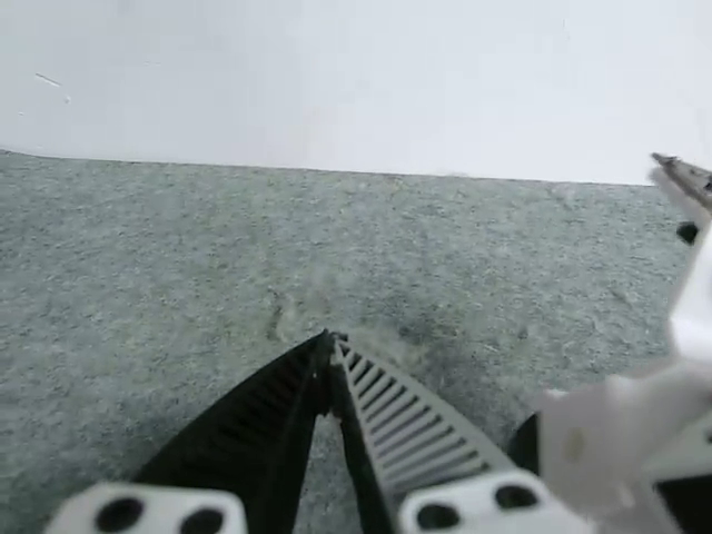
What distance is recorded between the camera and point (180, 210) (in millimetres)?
398

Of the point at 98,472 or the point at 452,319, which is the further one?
the point at 452,319

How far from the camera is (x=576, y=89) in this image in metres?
0.404

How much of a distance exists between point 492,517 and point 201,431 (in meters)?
0.053

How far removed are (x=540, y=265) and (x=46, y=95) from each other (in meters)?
0.441

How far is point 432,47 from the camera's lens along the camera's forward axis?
1.297ft

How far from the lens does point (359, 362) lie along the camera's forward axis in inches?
4.64

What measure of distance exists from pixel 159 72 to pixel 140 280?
20.2 centimetres

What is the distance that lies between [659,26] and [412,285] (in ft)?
0.895

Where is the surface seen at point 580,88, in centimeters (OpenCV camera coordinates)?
(17.9, -14.4, 40.3)

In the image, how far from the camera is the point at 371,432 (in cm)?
9.4

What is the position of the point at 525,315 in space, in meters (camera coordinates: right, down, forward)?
(0.102, 0.028, 0.302)

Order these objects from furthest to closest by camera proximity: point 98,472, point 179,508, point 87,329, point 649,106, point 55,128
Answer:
point 55,128
point 649,106
point 87,329
point 98,472
point 179,508

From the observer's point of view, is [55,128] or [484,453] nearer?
[484,453]

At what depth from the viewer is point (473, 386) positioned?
0.258 m

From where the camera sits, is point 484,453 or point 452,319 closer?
point 484,453

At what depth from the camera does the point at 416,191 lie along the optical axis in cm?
42.9

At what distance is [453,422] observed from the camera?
95 millimetres

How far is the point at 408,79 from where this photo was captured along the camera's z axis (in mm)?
411

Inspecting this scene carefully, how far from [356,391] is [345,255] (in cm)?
24.8

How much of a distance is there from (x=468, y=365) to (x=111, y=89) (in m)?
0.382

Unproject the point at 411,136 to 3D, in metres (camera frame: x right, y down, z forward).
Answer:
(0.048, -0.115, 0.438)

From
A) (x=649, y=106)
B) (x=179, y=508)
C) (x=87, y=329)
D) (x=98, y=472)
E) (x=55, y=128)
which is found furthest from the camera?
(x=55, y=128)
